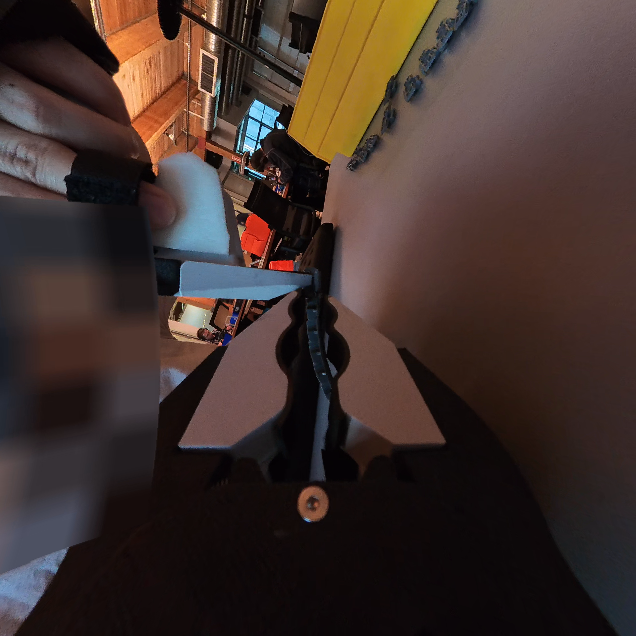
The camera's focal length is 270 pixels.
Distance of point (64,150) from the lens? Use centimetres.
I'd estimate 10.1 centimetres.
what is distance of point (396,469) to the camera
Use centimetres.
Estimated at 6.2 centimetres.
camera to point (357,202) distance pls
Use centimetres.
Point (357,202) sits about 31.6 centimetres away.
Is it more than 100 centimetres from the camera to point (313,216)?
Yep.
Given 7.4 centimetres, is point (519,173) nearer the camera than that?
Nope.
